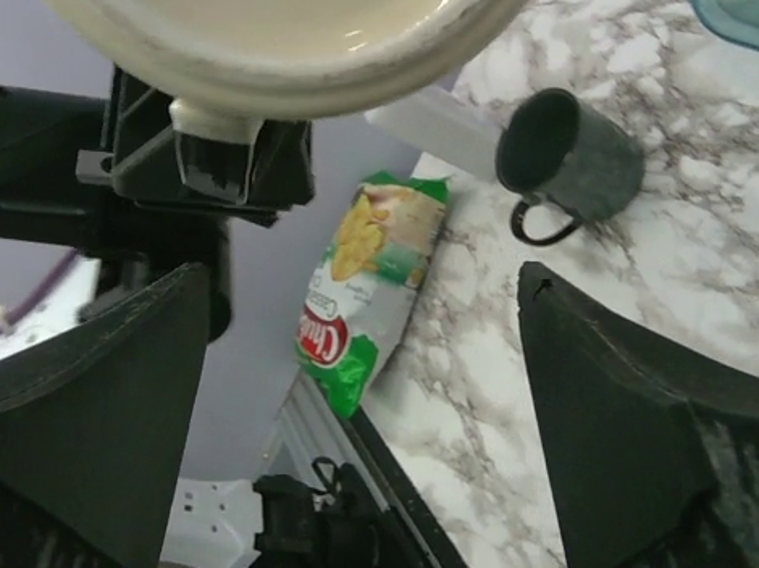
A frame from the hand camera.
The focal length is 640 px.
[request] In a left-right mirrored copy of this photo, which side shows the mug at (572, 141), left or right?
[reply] Left
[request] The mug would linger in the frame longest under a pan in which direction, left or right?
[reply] Right
